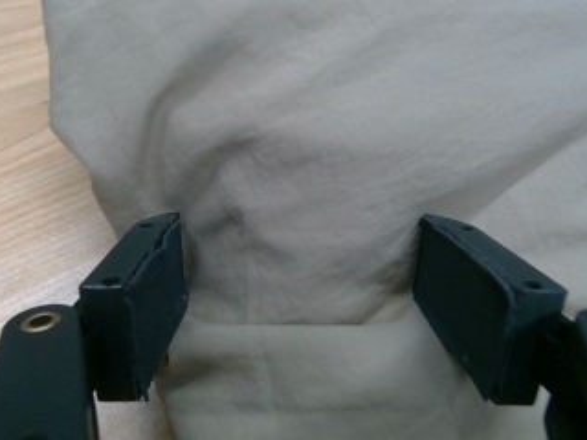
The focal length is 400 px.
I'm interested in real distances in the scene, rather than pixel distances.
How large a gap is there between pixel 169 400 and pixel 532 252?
0.092 meters

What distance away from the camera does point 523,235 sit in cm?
10.4

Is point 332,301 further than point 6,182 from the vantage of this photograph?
No

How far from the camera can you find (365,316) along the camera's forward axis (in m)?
0.096

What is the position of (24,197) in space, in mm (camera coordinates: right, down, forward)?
(-85, -7, 119)

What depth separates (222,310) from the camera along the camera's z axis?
0.311 feet

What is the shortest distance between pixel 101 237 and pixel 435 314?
9.0cm

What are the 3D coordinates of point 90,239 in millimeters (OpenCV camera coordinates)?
(-60, 6, 114)

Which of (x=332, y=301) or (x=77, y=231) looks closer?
(x=332, y=301)

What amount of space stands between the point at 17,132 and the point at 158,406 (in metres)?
0.110

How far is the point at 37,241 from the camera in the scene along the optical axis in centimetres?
11.2

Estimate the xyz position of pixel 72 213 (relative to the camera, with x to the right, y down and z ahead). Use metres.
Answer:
(-0.069, -0.002, 0.118)

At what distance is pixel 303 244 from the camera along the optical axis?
9.5 centimetres

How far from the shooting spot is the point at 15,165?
124 mm

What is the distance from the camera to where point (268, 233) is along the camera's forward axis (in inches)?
3.71

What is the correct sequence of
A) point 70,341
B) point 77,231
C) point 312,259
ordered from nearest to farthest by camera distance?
point 70,341
point 312,259
point 77,231

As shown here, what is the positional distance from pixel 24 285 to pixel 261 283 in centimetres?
6.8

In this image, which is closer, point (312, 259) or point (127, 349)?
point (127, 349)

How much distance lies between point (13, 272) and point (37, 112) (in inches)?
2.50

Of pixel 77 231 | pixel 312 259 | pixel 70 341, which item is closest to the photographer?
pixel 70 341

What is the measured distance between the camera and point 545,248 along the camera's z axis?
0.103m

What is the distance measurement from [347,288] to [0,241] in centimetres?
10.1

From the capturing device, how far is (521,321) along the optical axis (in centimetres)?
6.9
